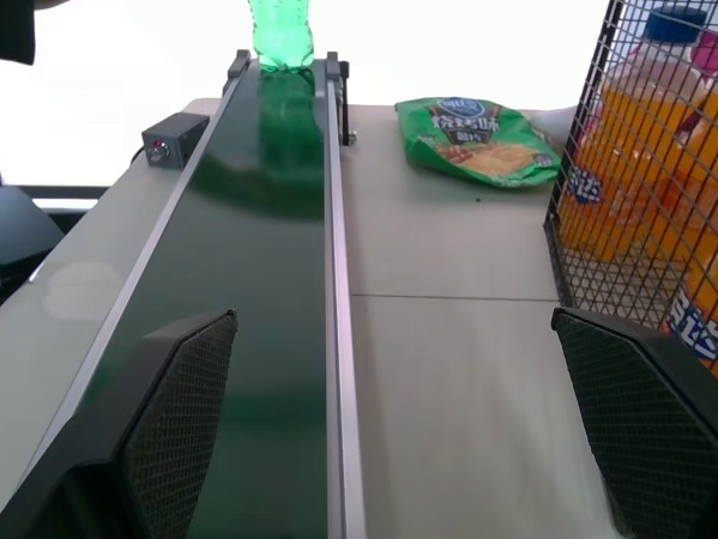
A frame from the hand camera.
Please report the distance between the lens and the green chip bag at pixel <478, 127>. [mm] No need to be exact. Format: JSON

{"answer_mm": 503}

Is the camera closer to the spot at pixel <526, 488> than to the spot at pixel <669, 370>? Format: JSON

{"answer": false}

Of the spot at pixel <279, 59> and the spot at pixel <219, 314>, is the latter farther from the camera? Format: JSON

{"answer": false}

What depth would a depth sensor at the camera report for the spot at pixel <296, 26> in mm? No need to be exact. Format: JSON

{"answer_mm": 490}

